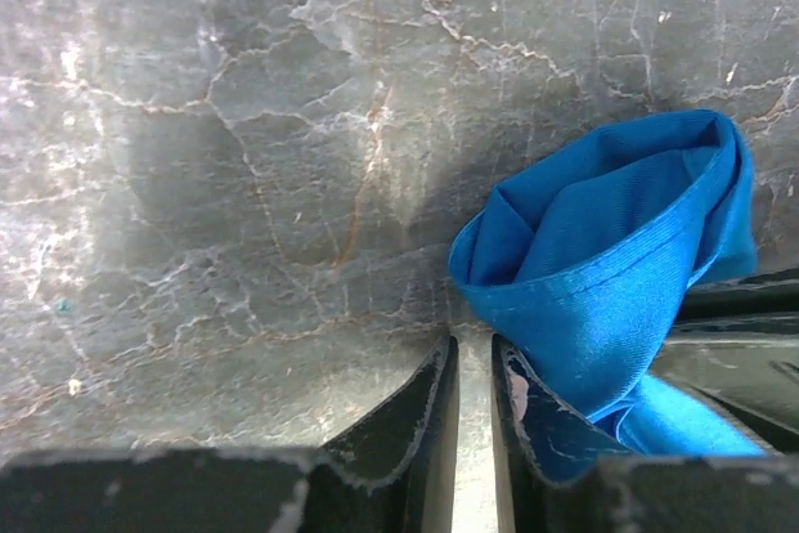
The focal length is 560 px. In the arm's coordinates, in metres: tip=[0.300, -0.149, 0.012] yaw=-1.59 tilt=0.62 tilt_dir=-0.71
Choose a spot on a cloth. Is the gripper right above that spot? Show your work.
Cloth: at (616, 225)
Where the gripper would land: (465, 340)
Offset right in the image: about 0.027 m
Offset up in the image: about 0.037 m
Image right, in the arm's axes = (cos(yaw), sin(yaw)) = (cos(-1.59), sin(-1.59)) = (-0.019, -1.000)
Image up, in the arm's axes = (-sin(yaw), cos(yaw)) = (1.000, -0.019)
Move = offset right * image right + offset up * image up = 0.027 * (-0.019, -1.000) + 0.037 * (1.000, -0.019) = (0.036, -0.028) m
New position = tip + move = (0.300, -0.149) + (0.036, -0.028) = (0.336, -0.177) m
Distance to move = sqrt(0.036^2 + (-0.028)^2) = 0.046 m
Lined up (within 0.02 m)? 0.046 >= 0.02, so no
